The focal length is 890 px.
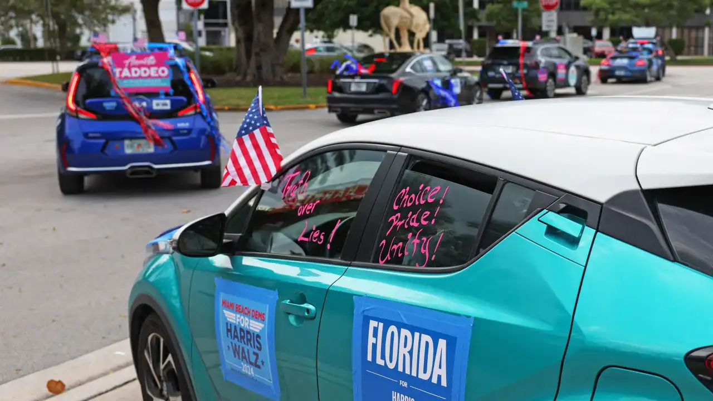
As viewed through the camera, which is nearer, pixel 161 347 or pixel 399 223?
pixel 399 223

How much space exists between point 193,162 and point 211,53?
29.3 meters

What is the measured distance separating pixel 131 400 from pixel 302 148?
2042 mm

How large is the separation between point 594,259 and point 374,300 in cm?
75

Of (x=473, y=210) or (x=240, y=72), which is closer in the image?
(x=473, y=210)

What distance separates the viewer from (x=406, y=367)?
8.11 ft

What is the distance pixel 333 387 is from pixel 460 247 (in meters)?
0.63

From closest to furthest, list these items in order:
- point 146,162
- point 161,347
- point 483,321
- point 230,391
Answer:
point 483,321, point 230,391, point 161,347, point 146,162

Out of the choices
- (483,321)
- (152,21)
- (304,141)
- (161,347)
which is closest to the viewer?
(483,321)

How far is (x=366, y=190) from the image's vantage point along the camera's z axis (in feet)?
9.57

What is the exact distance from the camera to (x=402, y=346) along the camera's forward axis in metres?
2.48

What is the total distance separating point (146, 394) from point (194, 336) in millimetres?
795

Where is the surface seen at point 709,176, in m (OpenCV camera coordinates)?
(0.81, -0.05, 2.04)

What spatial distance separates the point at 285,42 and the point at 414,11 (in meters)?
5.27

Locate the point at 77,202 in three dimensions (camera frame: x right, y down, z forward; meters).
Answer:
(-3.33, 0.02, 10.55)

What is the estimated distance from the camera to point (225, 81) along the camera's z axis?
113 feet

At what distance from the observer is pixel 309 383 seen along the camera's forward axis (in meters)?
2.89

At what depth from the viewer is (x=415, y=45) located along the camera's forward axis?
35.8m

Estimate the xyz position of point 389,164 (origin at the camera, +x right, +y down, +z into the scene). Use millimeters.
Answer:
(106, -117, 2834)

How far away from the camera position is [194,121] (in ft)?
35.5

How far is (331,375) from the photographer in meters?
2.77

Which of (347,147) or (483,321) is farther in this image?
(347,147)

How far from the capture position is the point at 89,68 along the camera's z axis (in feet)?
36.2
